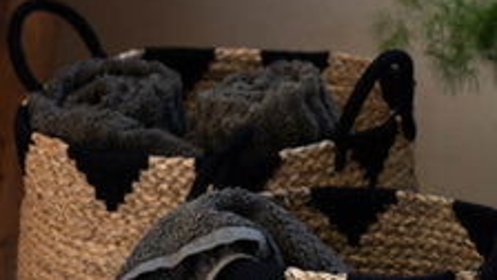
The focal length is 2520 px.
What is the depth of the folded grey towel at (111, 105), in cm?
228.2
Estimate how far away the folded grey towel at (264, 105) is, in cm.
227.9
